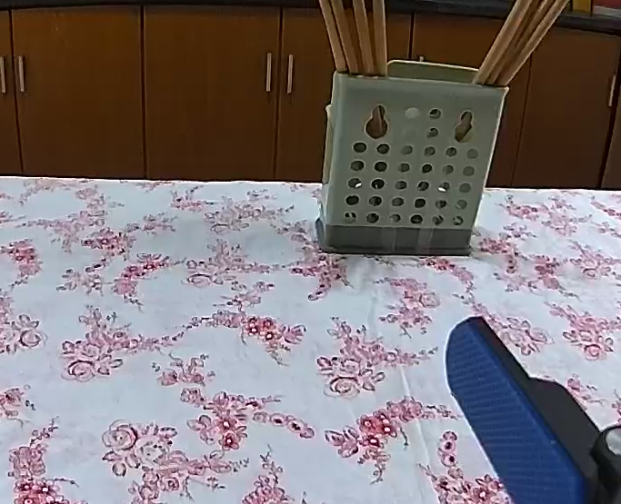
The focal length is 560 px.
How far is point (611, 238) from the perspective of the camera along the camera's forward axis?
508 mm

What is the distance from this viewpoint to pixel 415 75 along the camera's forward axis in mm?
437

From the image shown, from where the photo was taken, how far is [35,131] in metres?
1.447

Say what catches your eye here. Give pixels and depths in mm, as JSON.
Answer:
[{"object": "table", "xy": [181, 303], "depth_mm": 365}, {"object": "pale green perforated utensil holder", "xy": [408, 176], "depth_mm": 420}]

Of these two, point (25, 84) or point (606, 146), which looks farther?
point (606, 146)

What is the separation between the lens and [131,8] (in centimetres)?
132.8

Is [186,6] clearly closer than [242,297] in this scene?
No

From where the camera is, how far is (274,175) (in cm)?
163.9

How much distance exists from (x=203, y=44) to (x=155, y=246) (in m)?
1.145

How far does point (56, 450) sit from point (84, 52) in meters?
1.381

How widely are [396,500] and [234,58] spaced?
4.539 feet

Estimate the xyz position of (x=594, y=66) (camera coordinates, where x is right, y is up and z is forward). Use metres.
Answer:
(0.968, 0.564, 1.626)

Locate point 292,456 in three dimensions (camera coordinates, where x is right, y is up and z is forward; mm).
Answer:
(-6, -100, 262)

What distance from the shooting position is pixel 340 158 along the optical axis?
40.8 cm

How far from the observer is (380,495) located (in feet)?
0.803

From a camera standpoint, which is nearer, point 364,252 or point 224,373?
point 224,373

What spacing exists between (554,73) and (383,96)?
1504mm

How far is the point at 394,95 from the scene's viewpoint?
38.3cm
